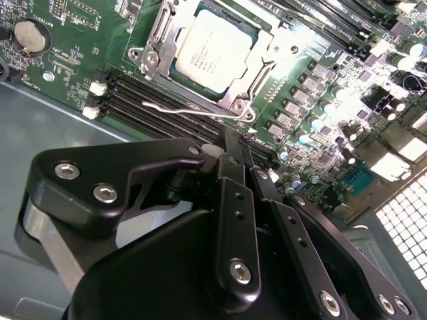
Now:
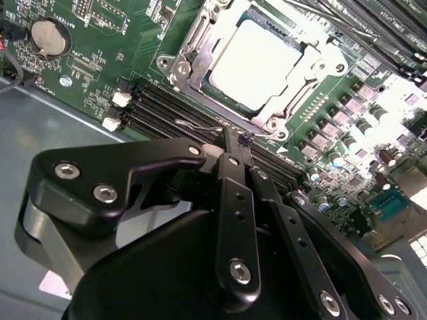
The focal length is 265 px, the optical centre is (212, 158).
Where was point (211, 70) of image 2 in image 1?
[176, 58]
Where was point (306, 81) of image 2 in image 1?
[264, 63]
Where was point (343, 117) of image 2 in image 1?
[302, 95]
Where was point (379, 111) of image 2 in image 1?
[336, 88]
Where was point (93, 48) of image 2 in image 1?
[71, 44]
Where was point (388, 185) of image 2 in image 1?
[353, 159]
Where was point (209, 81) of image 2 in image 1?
[175, 68]
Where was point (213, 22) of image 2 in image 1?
[174, 13]
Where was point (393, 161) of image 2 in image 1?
[354, 135]
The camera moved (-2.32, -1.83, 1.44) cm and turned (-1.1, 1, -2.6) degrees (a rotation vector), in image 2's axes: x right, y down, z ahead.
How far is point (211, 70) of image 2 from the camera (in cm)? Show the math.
Match in image 1: (176, 58)
Lens distortion: small
Corrected for the turn = (176, 58) rotated by (1.1, -1, 2.6) degrees = (176, 50)
Shift in x = 176 − 211 = -35 px
Pixels from centre = 176 − 212 = -36 px
Depth = (focal length × move right − pixels from centre × move ahead) / shift = (265 × (-2.32) − (-36) × 1.44) / (-35) = (-614.8 − (-51.84)) / (-35) = -562.96 / (-35) = 16.1 cm
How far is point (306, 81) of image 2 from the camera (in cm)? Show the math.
Match in image 1: (264, 63)
Lens distortion: small
Corrected for the turn = (264, 63) rotated by (1.1, -1, 2.6) degrees = (264, 60)
Shift in x = 264 − 306 = -42 px
Pixels from centre = 264 − 212 = 52 px
Depth = (focal length × move right − pixels from centre × move ahead) / shift = (265 × (-2.32) − 52 × 1.44) / (-42) = (-614.8 − 74.88) / (-42) = -689.68 / (-42) = 16.4 cm
